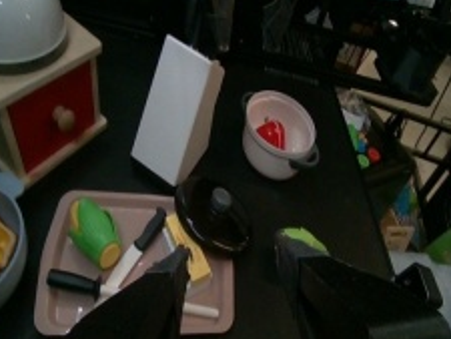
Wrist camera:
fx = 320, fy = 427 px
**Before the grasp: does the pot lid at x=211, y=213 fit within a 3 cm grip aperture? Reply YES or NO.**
NO.

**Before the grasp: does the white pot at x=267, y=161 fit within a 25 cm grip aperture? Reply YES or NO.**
YES.

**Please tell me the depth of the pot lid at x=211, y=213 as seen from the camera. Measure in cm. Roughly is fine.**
38 cm.

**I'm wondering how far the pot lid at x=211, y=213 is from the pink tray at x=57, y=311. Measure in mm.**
181 mm.

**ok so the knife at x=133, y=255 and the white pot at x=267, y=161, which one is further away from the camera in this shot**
The white pot.

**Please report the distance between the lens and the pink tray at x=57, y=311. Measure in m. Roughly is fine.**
0.32 m.

